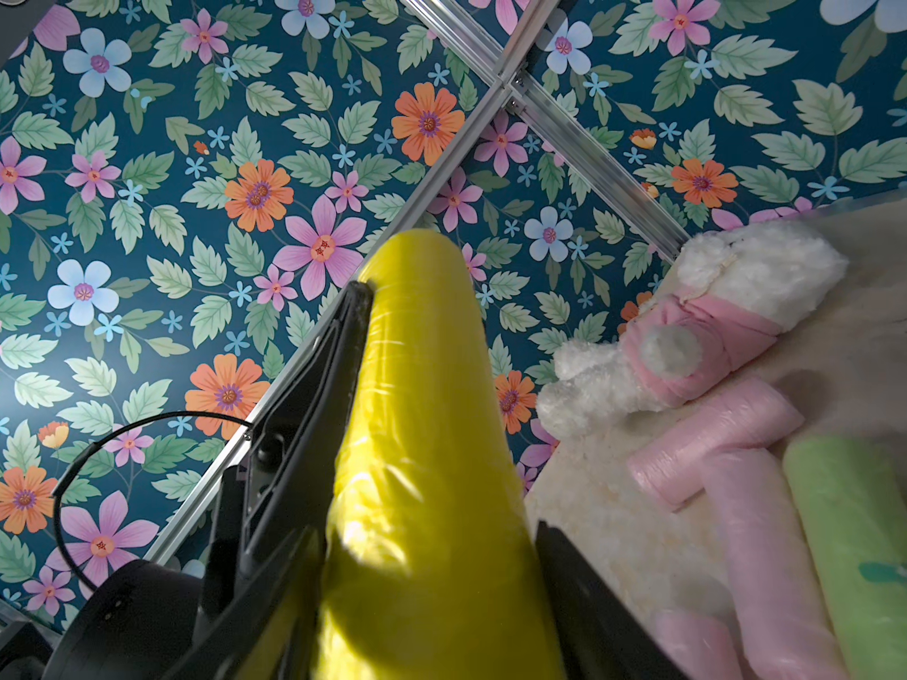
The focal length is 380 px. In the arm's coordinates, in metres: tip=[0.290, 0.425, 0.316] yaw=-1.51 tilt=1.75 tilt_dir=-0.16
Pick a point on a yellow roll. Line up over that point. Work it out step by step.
Yellow roll: pixel (432, 589)
Going straight down, the gripper lands at: (416, 548)
Offset right in the picture ≈ 0.011 m
Offset up in the picture ≈ -0.024 m
Picture right, in the arm's axes = (cos(yaw), sin(yaw)) = (cos(-1.51), sin(-1.51)) = (0.061, -0.998)
Picture up, in the arm's axes = (-sin(yaw), cos(yaw)) = (0.998, 0.061)
Move = offset right · picture right + offset up · picture up = 0.011 · (0.061, -0.998) + (-0.024) · (0.998, 0.061) = (-0.023, -0.012) m
Target = tip + move = (0.290, 0.425) + (-0.023, -0.012) = (0.267, 0.413) m
Length of the move = √((-0.023)² + (-0.012)²) = 0.026 m
Lined up to begin with (within 0.02 m)? 0.026 ≥ 0.02, so no
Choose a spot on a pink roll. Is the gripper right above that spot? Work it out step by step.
Pink roll: pixel (745, 416)
Going straight down, the gripper lands at: (416, 548)
Offset right in the picture ≈ 0.133 m
Offset up in the picture ≈ 0.223 m
Picture right, in the arm's axes = (cos(yaw), sin(yaw)) = (cos(-1.51), sin(-1.51)) = (0.061, -0.998)
Picture up, in the arm's axes = (-sin(yaw), cos(yaw)) = (0.998, 0.061)
Move = offset right · picture right + offset up · picture up = 0.133 · (0.061, -0.998) + 0.223 · (0.998, 0.061) = (0.231, -0.119) m
Target = tip + move = (0.290, 0.425) + (0.231, -0.119) = (0.521, 0.306) m
Length of the move = √(0.231² + (-0.119)²) = 0.260 m
Lined up (within 0.02 m)? 0.260 ≥ 0.02, so no
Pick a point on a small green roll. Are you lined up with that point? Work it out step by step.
Small green roll: pixel (867, 544)
Going straight down, the gripper lands at: (416, 548)
Offset right in the picture ≈ 0.099 m
Offset up in the picture ≈ 0.107 m
Picture right, in the arm's axes = (cos(yaw), sin(yaw)) = (cos(-1.51), sin(-1.51)) = (0.061, -0.998)
Picture up, in the arm's axes = (-sin(yaw), cos(yaw)) = (0.998, 0.061)
Move = offset right · picture right + offset up · picture up = 0.099 · (0.061, -0.998) + 0.107 · (0.998, 0.061) = (0.113, -0.092) m
Target = tip + move = (0.290, 0.425) + (0.113, -0.092) = (0.403, 0.333) m
Length of the move = √(0.113² + (-0.092)²) = 0.146 m
Lined up (within 0.02 m)? 0.146 ≥ 0.02, so no
